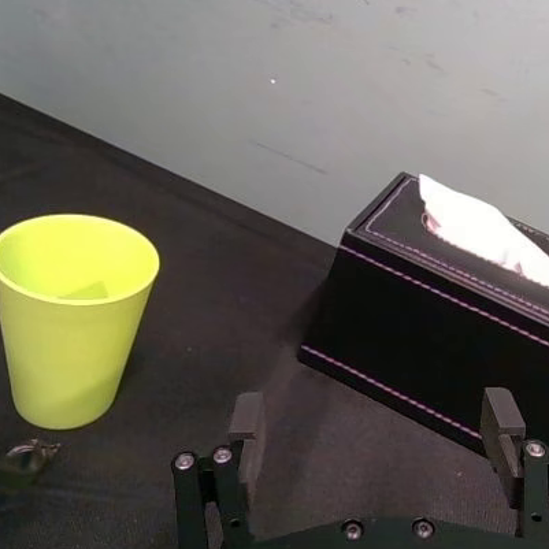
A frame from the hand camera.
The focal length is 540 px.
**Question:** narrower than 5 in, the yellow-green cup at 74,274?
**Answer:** Yes.

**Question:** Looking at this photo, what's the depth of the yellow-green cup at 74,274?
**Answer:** 25.3 cm.

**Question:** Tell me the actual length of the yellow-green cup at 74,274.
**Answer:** 9.4 cm.

